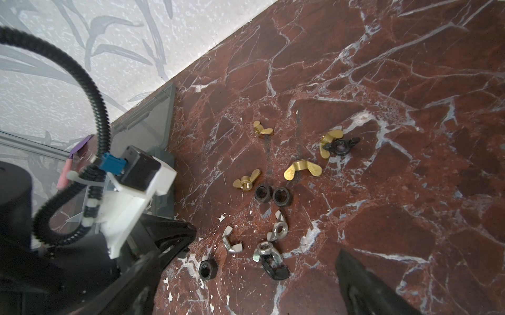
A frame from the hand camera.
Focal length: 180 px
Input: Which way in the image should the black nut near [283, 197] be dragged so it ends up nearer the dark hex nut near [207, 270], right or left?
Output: Left
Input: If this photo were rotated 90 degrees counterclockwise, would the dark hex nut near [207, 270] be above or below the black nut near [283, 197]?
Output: Below
